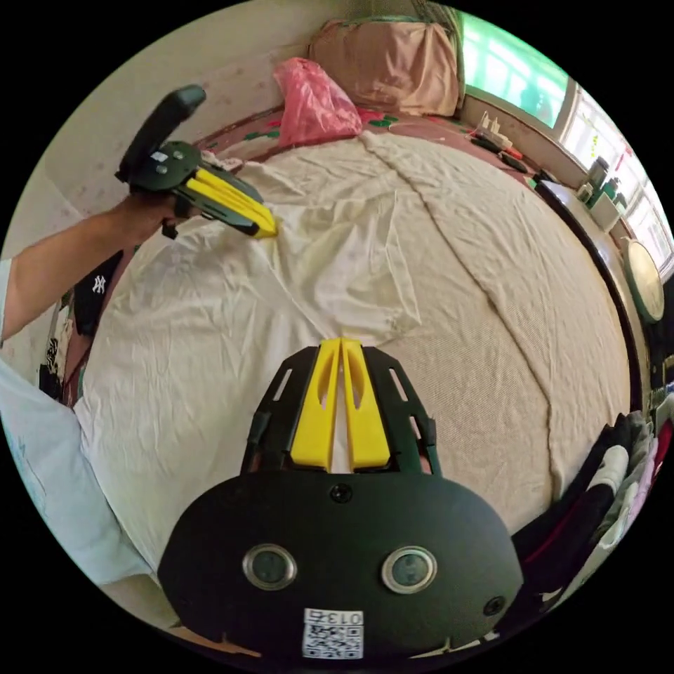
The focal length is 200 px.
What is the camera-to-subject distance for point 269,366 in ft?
0.614

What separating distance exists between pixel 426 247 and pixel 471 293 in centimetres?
7.9

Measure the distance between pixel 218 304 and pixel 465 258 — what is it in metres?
0.315

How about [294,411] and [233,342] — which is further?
[233,342]

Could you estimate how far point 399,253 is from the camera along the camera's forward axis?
215 millimetres

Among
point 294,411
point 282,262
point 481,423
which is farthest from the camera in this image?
point 282,262

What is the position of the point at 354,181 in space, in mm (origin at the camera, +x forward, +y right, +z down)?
(259, 25, -266)

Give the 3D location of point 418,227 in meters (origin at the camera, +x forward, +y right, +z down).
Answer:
(0.226, 0.107, -0.157)

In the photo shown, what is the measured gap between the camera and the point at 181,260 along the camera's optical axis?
0.237 m

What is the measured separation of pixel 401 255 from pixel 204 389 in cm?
27.4

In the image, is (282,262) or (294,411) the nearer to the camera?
(294,411)

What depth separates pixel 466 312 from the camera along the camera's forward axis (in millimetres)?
192

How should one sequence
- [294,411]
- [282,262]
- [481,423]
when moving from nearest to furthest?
[294,411] → [481,423] → [282,262]

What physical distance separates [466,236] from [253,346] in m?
0.311

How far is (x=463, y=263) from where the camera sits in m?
0.207

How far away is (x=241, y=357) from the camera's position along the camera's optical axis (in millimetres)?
192

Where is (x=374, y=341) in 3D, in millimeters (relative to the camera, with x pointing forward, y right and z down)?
(189, 35, -2)

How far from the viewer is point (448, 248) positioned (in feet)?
0.705

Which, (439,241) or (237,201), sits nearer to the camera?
(237,201)

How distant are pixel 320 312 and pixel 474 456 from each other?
219 mm

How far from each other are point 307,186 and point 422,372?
32.6 cm

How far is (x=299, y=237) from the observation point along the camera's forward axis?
22.1 cm

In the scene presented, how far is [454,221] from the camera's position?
0.227 metres
